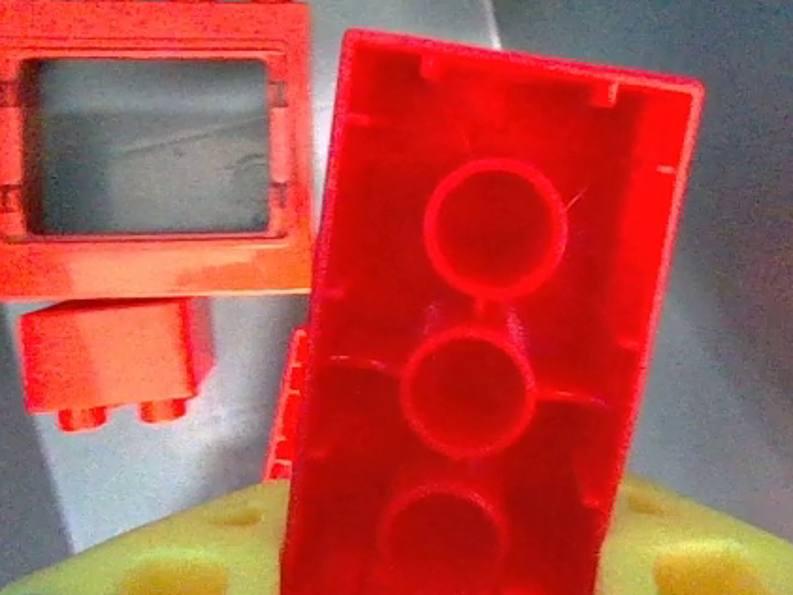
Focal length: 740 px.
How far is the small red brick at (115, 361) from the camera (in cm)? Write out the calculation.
True span ~ 2.1 cm
Opposite edges: (112, 299), (118, 407)
Span in the image = sqrt((118 - 112)**2 + (407 - 299)**2) = 108 px
Distance = focal length * true span / span in the image = 740 * 2.1 / 108 = 14.4 cm
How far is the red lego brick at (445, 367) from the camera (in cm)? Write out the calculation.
True span ~ 2.7 cm
Opposite edges: (311, 348), (637, 396)
Span in the image = sqrt((637 - 311)**2 + (396 - 348)**2) = 330 px
Distance = focal length * true span / span in the image = 740 * 2.7 / 330 = 6.1 cm
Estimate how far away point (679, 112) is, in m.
0.06
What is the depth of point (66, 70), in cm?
16.8
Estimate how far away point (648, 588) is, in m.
0.06
